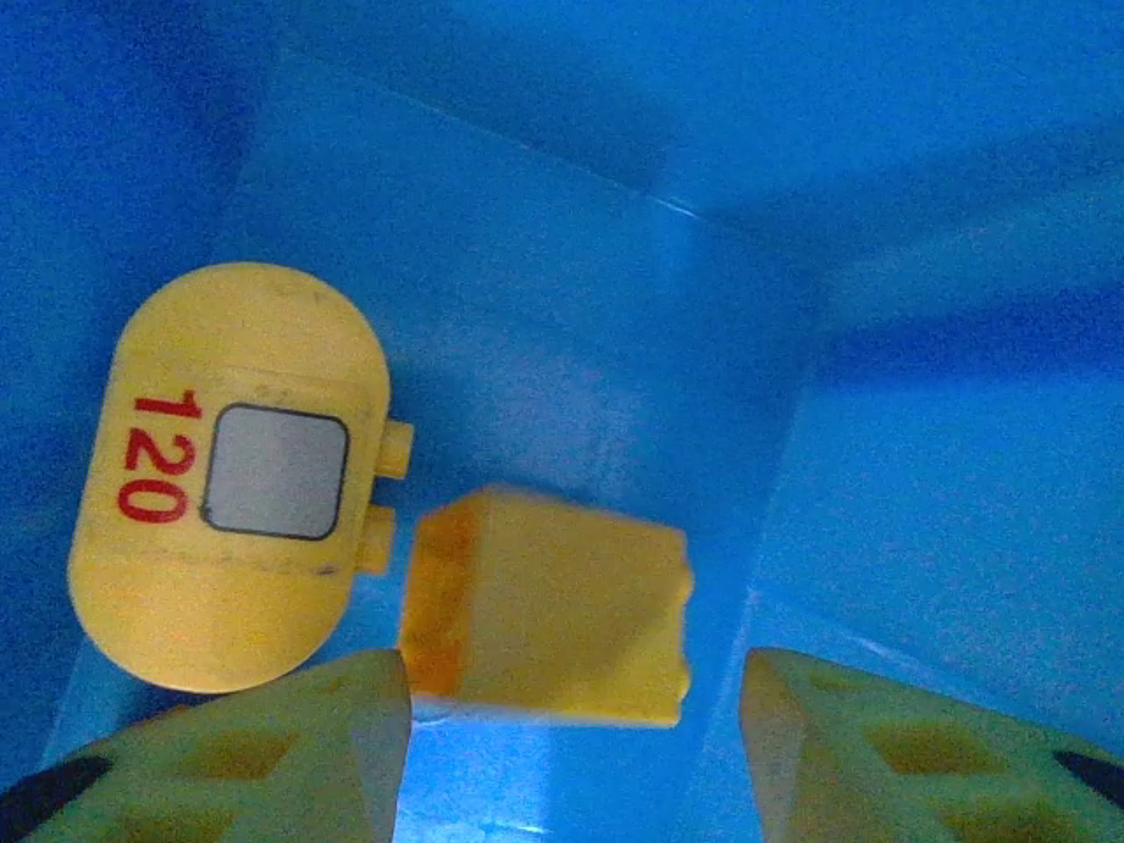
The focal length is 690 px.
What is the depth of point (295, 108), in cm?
12.9
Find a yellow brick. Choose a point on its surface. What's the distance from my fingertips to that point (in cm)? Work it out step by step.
Where the fingertips would meet: pixel (574, 683), depth ≈ 9.3 cm
Yellow brick: pixel (548, 606), depth ≈ 10.5 cm
Ahead = object depth - fingertip depth = 10.5 - 9.3 = 1.2 cm
Right of the fingertips ≈ -0.4 cm
Down from the fingertips ≈ -0.7 cm
Total distance = sqrt(ahead^2 + right^2 + down^2) = sqrt(1.2^2 + (-0.4)^2 + (-0.7)^2) = 1.4 cm
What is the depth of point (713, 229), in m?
0.147
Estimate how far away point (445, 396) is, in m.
0.138
